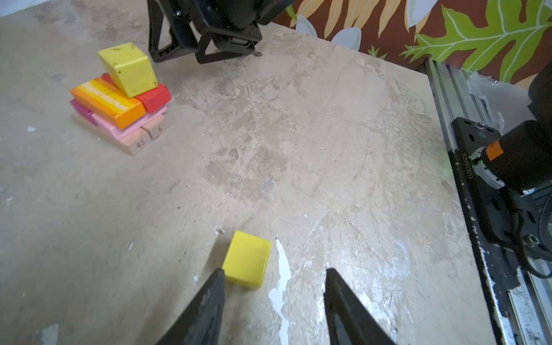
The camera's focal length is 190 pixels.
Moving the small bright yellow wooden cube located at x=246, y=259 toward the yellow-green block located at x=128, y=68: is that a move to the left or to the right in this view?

left

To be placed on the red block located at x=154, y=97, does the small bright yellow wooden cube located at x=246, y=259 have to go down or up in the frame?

up

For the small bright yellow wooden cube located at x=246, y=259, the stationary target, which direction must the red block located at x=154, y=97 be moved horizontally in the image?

right

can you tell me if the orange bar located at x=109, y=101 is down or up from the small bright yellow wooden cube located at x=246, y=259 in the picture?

up

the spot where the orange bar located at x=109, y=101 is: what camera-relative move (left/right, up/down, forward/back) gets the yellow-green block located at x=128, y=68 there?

25 millimeters to the left, then 23 millimeters down, then 11 millimeters forward

